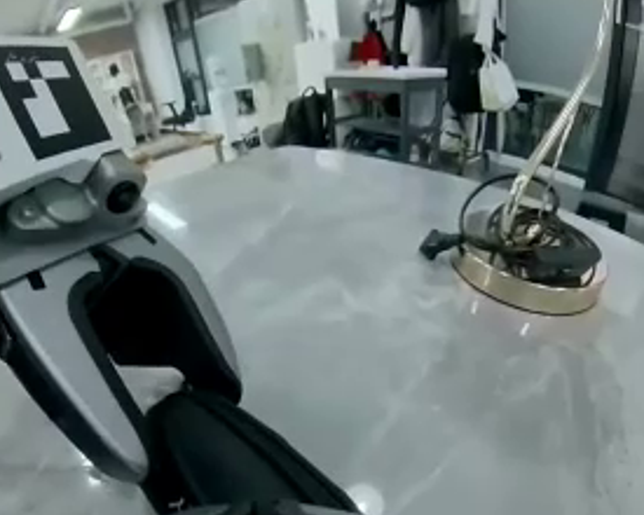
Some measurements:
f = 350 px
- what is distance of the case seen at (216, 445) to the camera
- 4.6 inches or so.
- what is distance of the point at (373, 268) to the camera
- 13.3 inches or so.
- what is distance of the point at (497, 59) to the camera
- 85.9 inches or so.
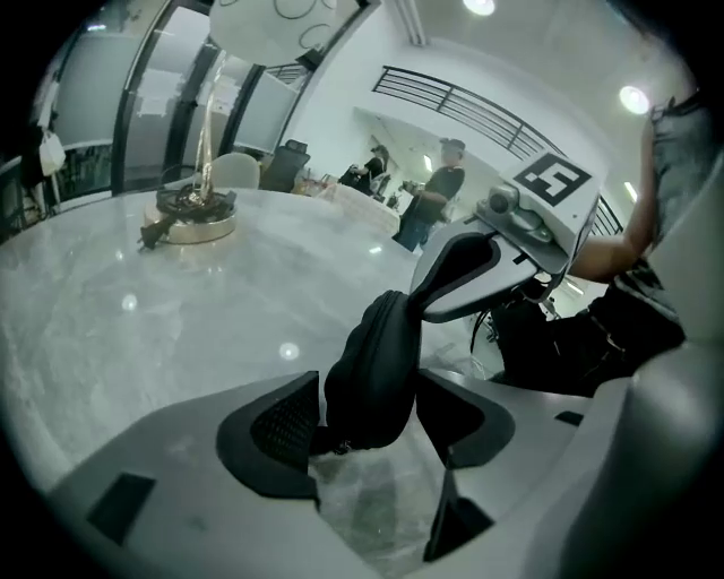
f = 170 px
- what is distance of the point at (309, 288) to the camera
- 8.3 inches or so.
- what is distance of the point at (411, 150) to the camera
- 132.9 inches or so.
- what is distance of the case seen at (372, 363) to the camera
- 4.1 inches or so.
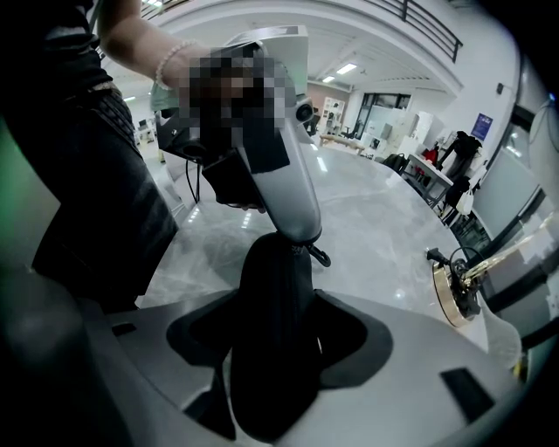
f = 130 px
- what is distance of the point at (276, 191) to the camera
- 2.4 inches or so.
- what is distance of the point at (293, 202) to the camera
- 2.5 inches or so.
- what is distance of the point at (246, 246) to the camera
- 6.3 inches or so.
